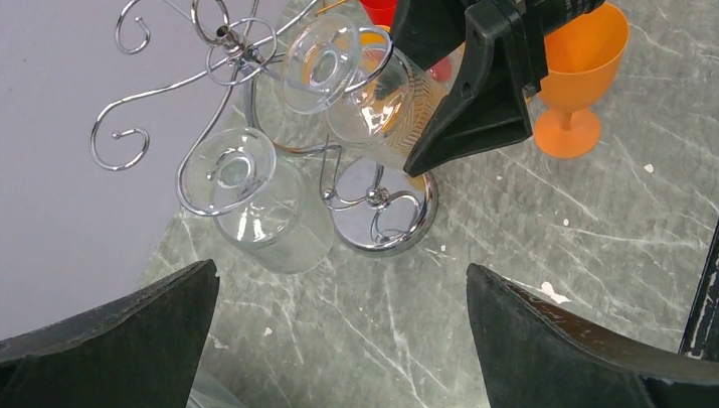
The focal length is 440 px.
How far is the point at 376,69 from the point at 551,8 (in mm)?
95

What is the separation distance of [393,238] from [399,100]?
0.318 m

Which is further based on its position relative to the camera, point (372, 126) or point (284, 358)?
point (284, 358)

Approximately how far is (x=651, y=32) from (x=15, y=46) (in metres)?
0.759

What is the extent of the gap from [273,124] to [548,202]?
439mm

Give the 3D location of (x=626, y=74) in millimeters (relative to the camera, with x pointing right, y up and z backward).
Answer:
(327, 158, -534)

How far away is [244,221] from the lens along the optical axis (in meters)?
0.263

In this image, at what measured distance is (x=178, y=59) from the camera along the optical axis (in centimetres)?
67.0

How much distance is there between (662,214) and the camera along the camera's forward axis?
0.463 meters

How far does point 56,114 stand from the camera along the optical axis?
55.2 centimetres

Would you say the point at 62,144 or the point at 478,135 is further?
the point at 62,144

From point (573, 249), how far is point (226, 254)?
0.474 m

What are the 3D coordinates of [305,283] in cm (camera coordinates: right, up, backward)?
(-7.4, -10.8, -58.7)

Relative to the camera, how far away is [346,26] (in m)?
0.236

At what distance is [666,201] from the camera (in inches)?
18.32

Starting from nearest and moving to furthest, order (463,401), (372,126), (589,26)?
(372,126), (589,26), (463,401)

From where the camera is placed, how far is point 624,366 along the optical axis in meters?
0.065

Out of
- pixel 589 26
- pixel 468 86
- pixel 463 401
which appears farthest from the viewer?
pixel 463 401

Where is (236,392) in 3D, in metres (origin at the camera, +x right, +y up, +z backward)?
(-0.163, -0.250, -0.564)

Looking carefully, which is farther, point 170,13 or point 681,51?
point 170,13

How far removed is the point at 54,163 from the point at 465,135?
55.1cm

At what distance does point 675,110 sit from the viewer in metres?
0.497

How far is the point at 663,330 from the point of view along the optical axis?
0.423 m
